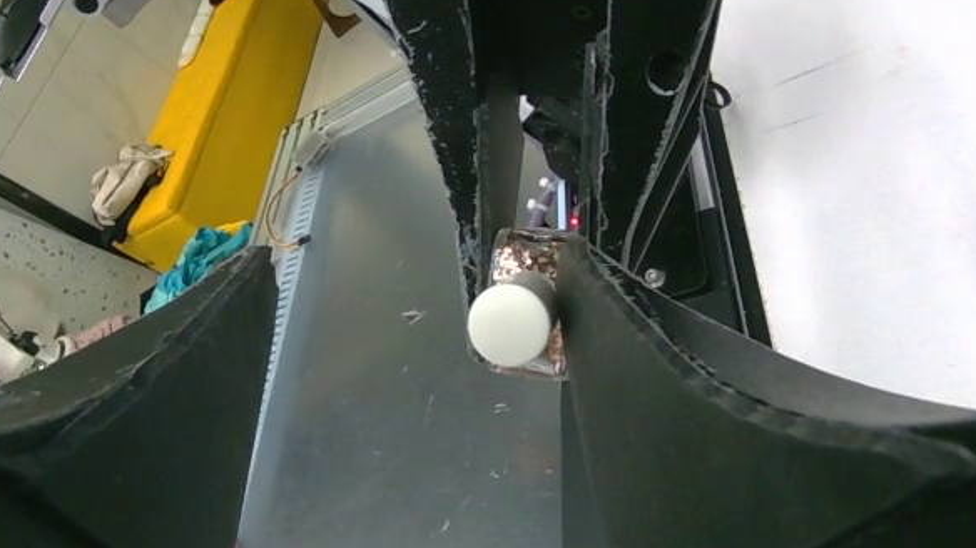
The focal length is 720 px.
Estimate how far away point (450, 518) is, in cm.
49.9
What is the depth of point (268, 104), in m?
2.784
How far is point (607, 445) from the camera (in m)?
0.098
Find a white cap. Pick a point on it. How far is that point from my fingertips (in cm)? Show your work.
Where the fingertips would meet: at (417, 256), depth: about 14.9 cm
White cap: at (508, 314), depth: about 13.9 cm
Forward = object depth - fingertip depth = 13.9 - 14.9 = -1.0 cm
Right of the fingertips: about 1.8 cm
Down from the fingertips: about 1.0 cm
Total distance = sqrt(forward^2 + right^2 + down^2) = sqrt((-1.0)^2 + 1.8^2 + 1.0^2) = 2.3 cm
